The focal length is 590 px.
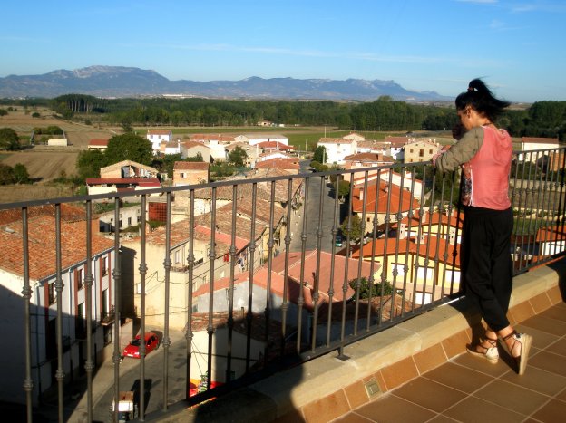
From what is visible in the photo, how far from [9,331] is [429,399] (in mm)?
3995

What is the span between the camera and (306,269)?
23.6ft

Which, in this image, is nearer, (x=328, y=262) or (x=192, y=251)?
(x=192, y=251)

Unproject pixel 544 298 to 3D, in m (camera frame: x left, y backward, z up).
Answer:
(-1.90, -4.29, -0.63)

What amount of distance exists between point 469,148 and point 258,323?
3733 mm

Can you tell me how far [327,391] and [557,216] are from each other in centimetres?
325

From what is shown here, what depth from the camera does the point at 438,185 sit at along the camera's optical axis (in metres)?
4.35

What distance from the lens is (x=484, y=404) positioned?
2828 mm

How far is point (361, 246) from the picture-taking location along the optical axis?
270 centimetres

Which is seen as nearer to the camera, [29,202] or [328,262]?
[29,202]

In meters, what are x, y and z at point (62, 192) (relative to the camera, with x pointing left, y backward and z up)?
(15.50, -41.34, 1.34)

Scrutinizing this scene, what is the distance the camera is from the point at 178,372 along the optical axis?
5.70 m

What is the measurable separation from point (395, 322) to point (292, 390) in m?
0.97

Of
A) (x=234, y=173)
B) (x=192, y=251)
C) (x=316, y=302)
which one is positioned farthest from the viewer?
(x=234, y=173)

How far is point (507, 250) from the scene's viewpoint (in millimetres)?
3082

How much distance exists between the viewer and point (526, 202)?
172 inches

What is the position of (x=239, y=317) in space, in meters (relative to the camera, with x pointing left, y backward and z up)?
(0.45, -6.18, -1.11)

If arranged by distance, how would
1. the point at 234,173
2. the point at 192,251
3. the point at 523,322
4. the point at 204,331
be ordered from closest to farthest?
the point at 192,251
the point at 523,322
the point at 204,331
the point at 234,173

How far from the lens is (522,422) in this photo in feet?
8.78

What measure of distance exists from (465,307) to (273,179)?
1.85 meters

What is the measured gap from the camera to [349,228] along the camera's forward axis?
115 inches

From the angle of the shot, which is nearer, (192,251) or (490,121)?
(192,251)

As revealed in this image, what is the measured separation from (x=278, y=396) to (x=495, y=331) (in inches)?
52.3
